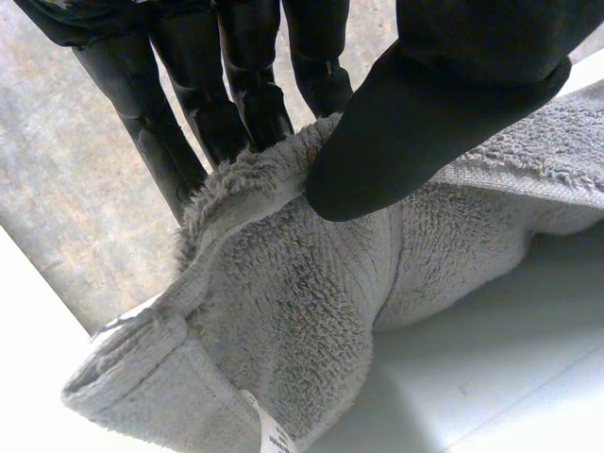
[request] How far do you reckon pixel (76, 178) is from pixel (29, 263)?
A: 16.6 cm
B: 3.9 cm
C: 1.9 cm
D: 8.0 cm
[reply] A
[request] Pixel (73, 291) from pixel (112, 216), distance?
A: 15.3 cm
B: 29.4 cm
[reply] A
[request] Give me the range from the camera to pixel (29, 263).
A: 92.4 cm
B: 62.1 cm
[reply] B
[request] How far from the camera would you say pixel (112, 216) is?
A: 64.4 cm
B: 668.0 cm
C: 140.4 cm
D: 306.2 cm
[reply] A
